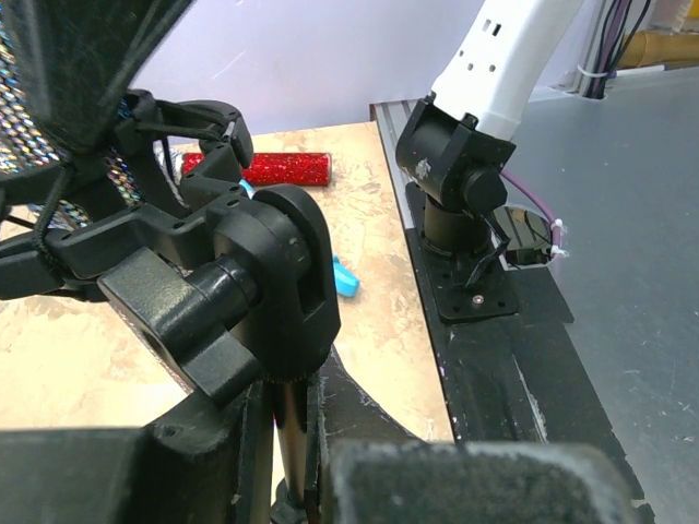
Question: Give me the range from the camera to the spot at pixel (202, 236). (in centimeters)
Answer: 9.0 cm

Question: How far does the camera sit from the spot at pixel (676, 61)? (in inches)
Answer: 27.7 in

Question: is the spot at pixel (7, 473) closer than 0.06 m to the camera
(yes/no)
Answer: yes

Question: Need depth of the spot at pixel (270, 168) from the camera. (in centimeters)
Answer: 56.7 cm

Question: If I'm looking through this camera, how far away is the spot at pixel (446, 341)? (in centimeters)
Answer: 41.5 cm

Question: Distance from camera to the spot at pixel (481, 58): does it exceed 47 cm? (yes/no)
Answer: no

